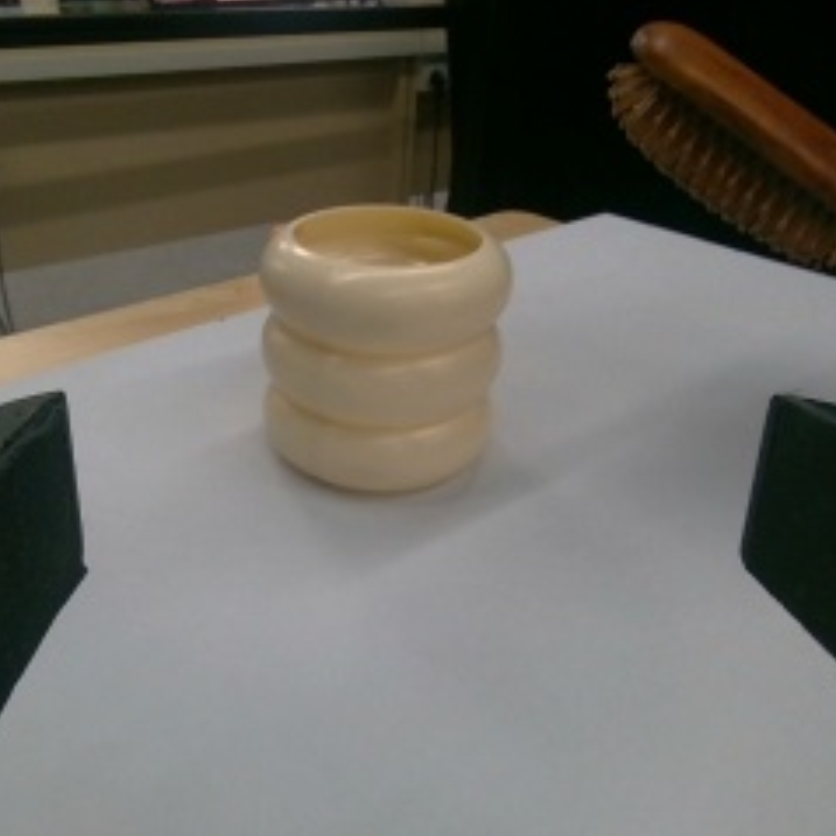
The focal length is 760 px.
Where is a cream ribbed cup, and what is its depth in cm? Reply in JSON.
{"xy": [386, 341], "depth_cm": 28.1}
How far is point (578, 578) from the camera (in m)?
0.281
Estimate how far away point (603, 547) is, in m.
0.297
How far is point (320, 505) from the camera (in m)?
0.318
